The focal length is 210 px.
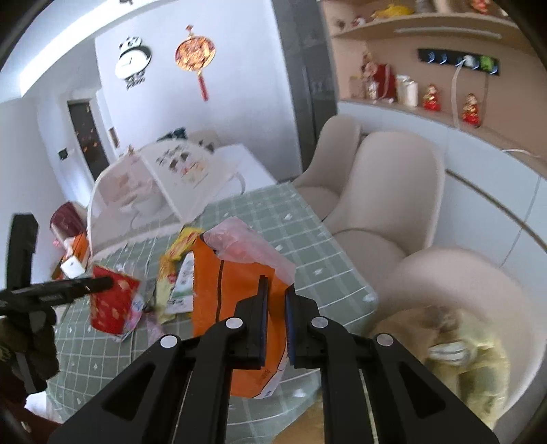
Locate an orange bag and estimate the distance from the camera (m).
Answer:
(224, 294), 0.132 m

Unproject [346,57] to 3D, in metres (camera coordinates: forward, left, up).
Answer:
(0.963, -0.468, 1.113)

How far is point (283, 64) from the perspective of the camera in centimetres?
160.8

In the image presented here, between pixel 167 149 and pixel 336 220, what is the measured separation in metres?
0.751

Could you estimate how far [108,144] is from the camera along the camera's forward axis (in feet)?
9.430

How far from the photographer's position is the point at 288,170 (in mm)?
2323

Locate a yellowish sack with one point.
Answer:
(479,345)

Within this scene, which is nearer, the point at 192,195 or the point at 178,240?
the point at 178,240

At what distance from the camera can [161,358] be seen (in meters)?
0.055

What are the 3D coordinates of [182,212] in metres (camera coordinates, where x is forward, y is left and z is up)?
(0.581, 0.269, 0.051)

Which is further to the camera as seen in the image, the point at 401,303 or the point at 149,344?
the point at 149,344

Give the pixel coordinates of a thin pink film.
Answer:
[246, 246]

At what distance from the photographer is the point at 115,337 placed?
0.988 ft

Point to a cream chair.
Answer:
[455,283]

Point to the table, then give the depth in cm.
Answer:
(304, 219), 50.2 cm

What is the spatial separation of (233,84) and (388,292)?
2.065 metres

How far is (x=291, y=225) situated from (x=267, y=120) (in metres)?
1.817

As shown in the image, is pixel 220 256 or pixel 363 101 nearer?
pixel 220 256

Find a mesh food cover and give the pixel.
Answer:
(154, 188)

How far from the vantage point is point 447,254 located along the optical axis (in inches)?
8.58

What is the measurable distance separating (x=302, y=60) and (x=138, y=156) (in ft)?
4.868

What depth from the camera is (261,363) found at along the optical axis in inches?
2.61

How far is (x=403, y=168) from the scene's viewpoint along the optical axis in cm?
65.4
